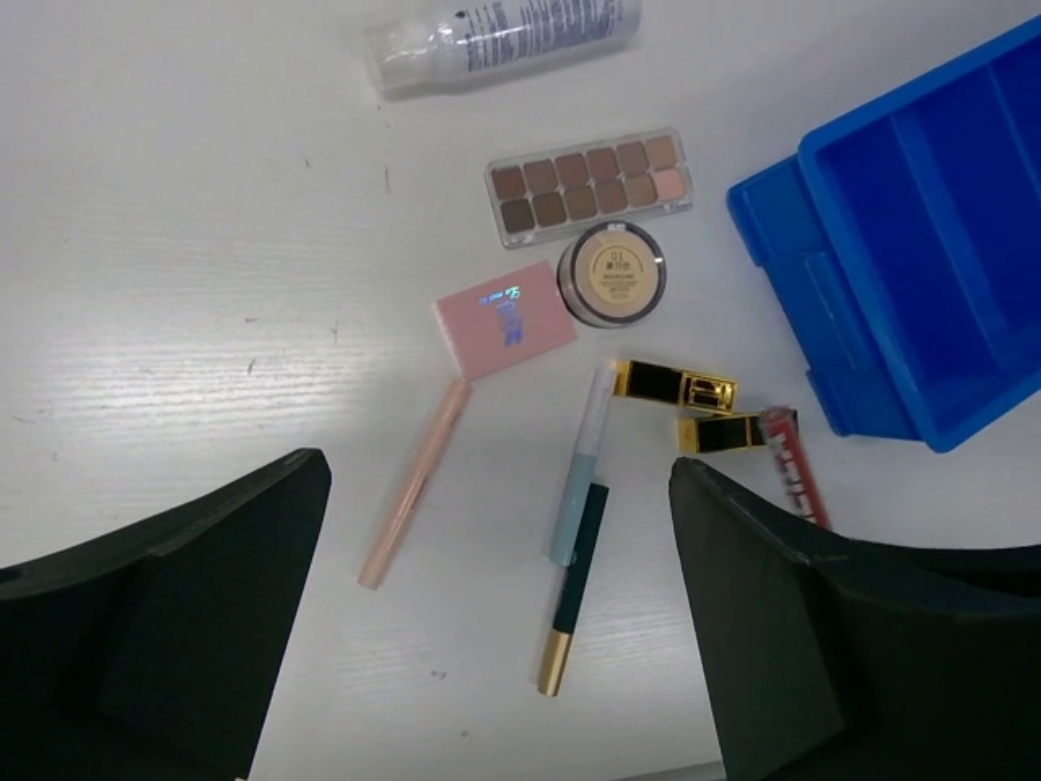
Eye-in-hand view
(1) For my lab report, what is the width of the round compact at pixel <612, 269>?
Solution: 66 mm
(2) Distance of the brown eyeshadow palette at pixel <555, 194> from the lens?
Solution: 394 mm
